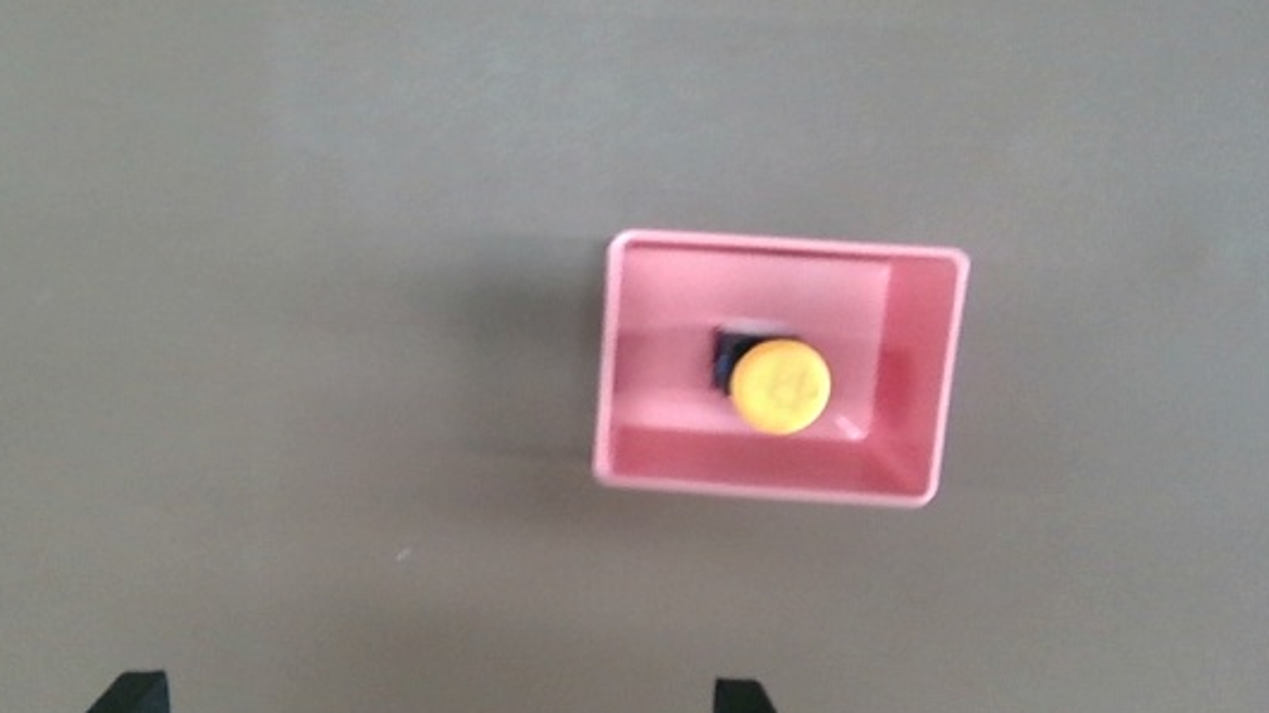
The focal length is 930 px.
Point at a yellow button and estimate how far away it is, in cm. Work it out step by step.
Location: (778, 387)
Edges: (731, 387), (828, 387)
Span in pixels = 828 − 731 = 97 px
Physical span ≈ 3.9 cm
Depth = focal length × physical span / span in pixels = 930 × 3.9 / 97 = 37.4 cm
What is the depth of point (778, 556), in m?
0.47
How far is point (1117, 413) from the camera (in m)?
0.44
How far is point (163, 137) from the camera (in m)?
0.46
